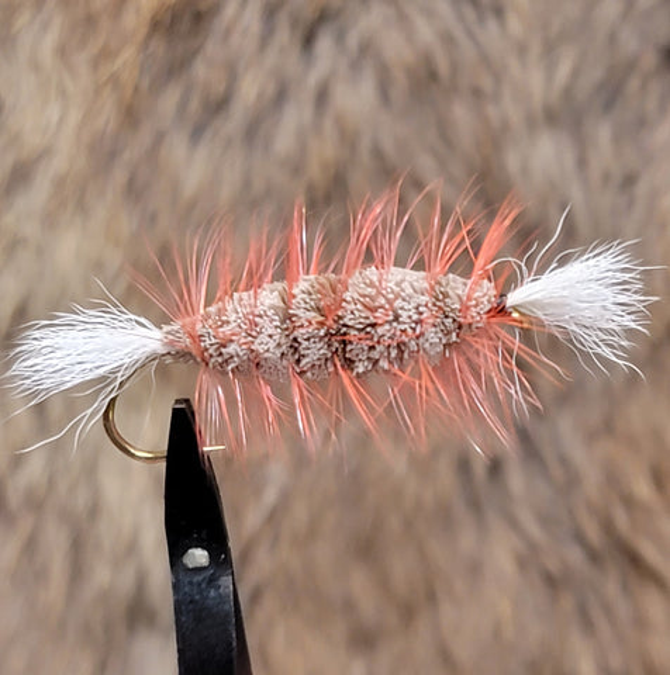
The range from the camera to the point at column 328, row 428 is 9.9 cm.
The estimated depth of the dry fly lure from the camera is 8.8 cm.
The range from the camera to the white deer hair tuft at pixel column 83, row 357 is 9.2 cm.
